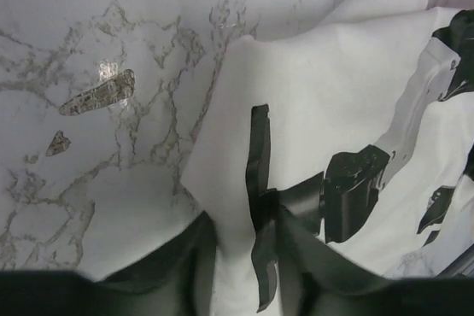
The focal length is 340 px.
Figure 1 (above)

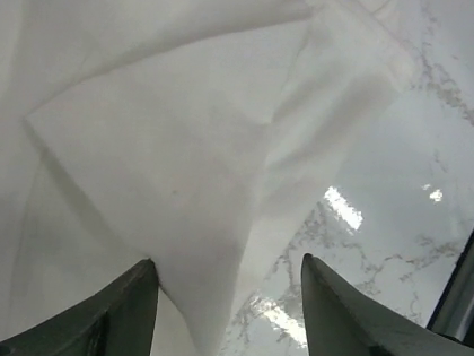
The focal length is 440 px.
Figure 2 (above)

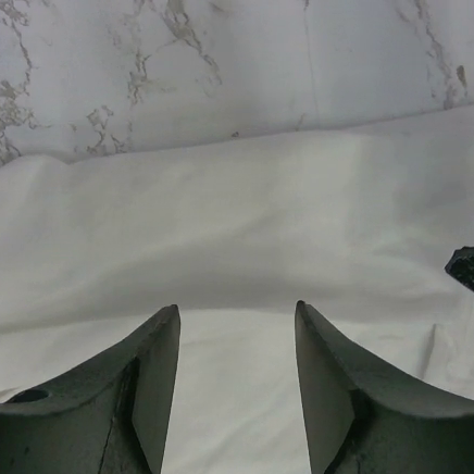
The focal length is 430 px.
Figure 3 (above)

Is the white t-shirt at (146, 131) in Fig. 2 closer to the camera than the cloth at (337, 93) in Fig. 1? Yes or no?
No

